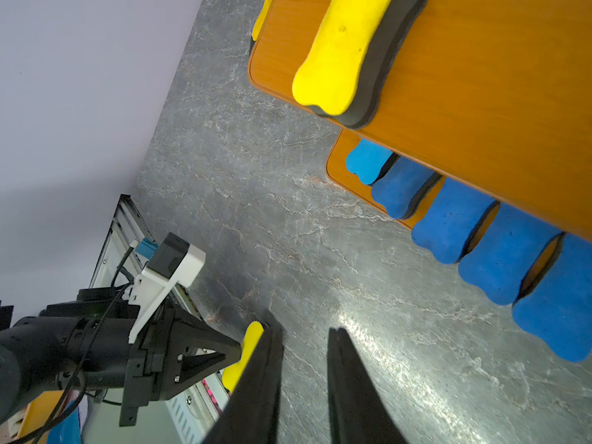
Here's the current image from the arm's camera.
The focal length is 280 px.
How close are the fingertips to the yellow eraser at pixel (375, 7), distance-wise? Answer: 12.5 cm from the fingertips.
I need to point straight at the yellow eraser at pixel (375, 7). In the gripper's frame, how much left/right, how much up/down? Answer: The gripper should go 3.0 cm to the right and 9.8 cm up.
